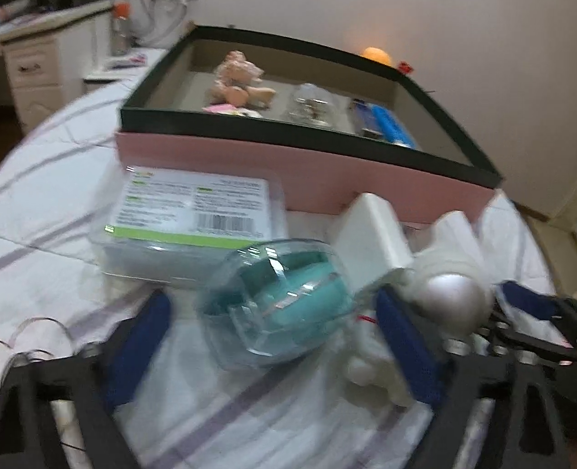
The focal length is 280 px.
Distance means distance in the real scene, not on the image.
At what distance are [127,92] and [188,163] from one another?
0.571 feet

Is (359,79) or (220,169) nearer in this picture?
(220,169)

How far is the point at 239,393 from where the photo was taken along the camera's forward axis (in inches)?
4.09

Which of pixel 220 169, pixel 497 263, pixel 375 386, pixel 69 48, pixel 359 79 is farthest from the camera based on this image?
pixel 69 48

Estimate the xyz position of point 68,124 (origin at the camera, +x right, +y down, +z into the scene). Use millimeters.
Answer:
(-190, -92, 174)

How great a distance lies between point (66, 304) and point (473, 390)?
0.160m

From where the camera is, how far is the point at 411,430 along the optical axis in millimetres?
106

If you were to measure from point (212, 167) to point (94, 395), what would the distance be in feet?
0.397

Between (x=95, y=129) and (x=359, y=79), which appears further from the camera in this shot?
(x=359, y=79)

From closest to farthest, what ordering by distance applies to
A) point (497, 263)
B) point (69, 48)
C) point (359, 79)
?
point (497, 263)
point (359, 79)
point (69, 48)

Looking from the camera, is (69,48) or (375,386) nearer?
(375,386)

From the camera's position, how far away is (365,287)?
0.131m

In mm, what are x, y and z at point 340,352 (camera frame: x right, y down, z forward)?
(26, 58, 128)

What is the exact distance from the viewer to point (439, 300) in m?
0.101

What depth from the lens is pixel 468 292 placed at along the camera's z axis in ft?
0.329

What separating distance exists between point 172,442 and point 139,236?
0.285 feet

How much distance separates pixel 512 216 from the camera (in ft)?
0.880

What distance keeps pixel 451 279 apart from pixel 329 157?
0.090 m

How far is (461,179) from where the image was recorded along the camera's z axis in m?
0.177

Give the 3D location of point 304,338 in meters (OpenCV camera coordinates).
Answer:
(0.006, 0.037, 0.096)

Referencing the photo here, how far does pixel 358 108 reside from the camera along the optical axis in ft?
0.886

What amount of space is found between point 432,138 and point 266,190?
0.754 ft

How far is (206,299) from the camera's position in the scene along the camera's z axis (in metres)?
0.105
